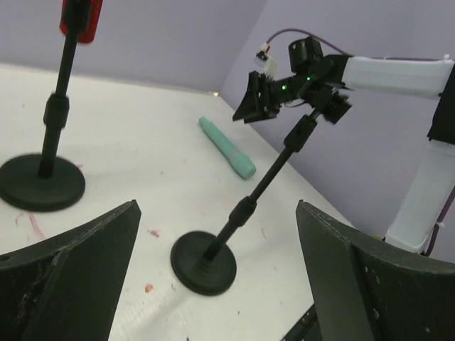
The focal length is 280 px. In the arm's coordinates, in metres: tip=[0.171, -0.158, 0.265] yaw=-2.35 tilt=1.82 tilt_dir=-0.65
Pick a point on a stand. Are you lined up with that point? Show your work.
Stand: pixel (38, 182)
Where the gripper would land if lowered vertically: below the picture
Gap right in the picture ≈ -0.170 m
Gap up in the picture ≈ 0.198 m
Picture right, in the arm's axes = (cos(yaw), sin(yaw)) = (cos(-2.35), sin(-2.35)) = (-0.703, -0.711)
Picture up, in the arm's axes = (-sin(yaw), cos(yaw)) = (0.711, -0.703)
Move = gap right × picture right + gap up × picture up = -0.170 × (-0.703, -0.711) + 0.198 × (0.711, -0.703) = (0.260, -0.018) m
Target = tip + move = (0.171, -0.158) + (0.260, -0.018) = (0.431, -0.176) m
Distance to move = √(0.260² + (-0.018)²) = 0.261 m
Lined up (within 0.02 m)? 0.261 ≥ 0.02, so no
